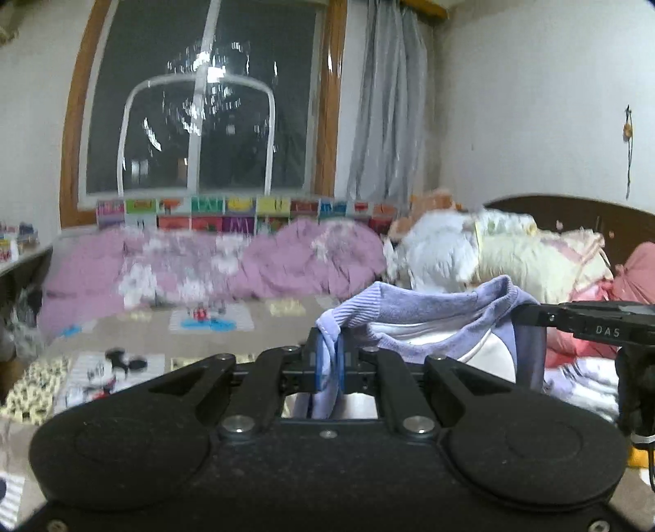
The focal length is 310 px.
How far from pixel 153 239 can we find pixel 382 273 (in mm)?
1078

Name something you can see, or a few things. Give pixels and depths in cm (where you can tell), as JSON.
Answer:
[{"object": "ribbed collar", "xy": [434, 300]}, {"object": "bed", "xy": [134, 327], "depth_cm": 86.5}]

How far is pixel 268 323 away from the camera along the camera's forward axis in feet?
3.345

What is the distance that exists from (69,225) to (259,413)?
172.7cm

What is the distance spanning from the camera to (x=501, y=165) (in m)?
1.401

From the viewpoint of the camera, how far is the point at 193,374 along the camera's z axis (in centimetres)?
8.2

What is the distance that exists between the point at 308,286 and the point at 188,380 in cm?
124.6

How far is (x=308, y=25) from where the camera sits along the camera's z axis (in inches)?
55.90

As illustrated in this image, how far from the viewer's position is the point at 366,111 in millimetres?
1563

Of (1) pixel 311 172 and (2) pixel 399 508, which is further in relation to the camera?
(1) pixel 311 172

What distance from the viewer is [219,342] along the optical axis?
0.860 metres

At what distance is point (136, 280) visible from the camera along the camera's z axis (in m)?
1.044

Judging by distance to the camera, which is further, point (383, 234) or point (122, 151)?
point (383, 234)

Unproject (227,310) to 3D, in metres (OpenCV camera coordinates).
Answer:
(-0.377, 0.176, 1.082)

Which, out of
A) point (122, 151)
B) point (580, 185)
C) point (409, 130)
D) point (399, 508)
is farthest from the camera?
point (409, 130)

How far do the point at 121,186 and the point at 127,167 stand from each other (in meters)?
0.101

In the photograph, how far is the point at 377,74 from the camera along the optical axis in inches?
59.11

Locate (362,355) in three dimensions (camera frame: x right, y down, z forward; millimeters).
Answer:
(13, 34, 110)
